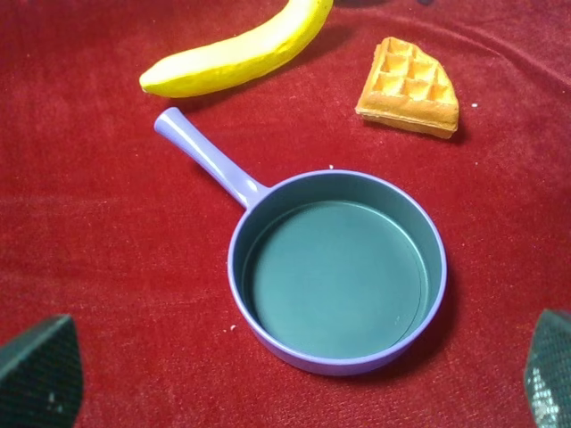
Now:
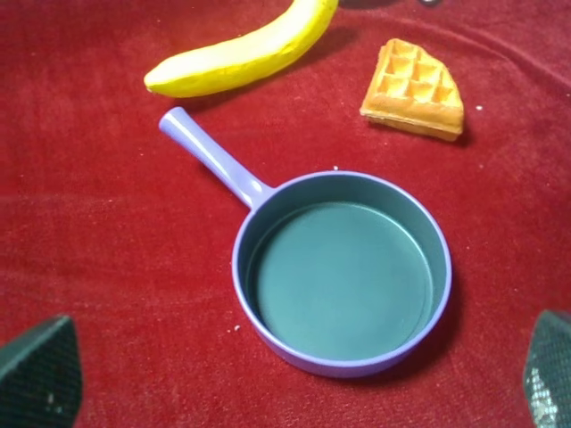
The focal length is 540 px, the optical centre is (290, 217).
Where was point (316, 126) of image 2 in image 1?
[311, 125]
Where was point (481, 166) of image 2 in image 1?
[476, 163]
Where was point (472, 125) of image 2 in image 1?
[467, 122]
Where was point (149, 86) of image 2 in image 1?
[144, 87]
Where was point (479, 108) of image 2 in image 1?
[474, 105]
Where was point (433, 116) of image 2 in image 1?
[428, 114]
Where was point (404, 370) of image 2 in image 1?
[400, 368]
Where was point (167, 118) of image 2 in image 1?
[162, 118]
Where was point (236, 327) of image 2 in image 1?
[232, 327]
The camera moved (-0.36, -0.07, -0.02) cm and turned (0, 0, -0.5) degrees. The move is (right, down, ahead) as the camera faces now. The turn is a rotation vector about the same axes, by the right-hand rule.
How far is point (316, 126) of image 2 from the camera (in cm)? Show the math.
Same point in image 1: (311, 125)
Lens distortion: small
With the camera's turn undone = (311, 125) rotated by (0, 0, 0.5) degrees = (312, 125)
Shift in x = 312 − 316 = -4 px, too small to triangulate
Depth ≈ 46.5 cm
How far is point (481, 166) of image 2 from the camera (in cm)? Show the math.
Same point in image 1: (476, 163)
Lens distortion: small
With the camera's turn undone = (476, 163) rotated by (0, 0, 0.5) degrees = (476, 165)
Shift in x = 476 − 481 = -5 px, too small to triangulate
Depth ≈ 43.7 cm
